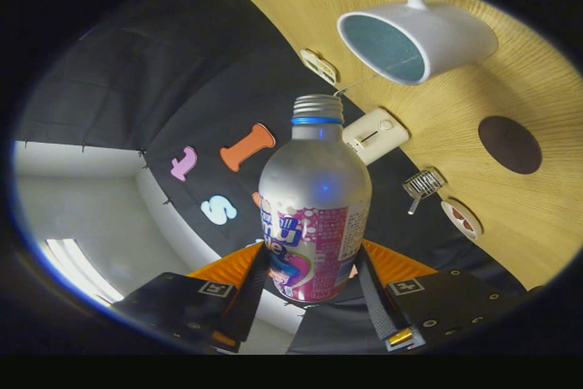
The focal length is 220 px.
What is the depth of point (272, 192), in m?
0.10
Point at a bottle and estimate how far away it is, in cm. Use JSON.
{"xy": [315, 185], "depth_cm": 9.5}
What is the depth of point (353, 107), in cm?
75.6
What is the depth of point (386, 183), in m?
0.75
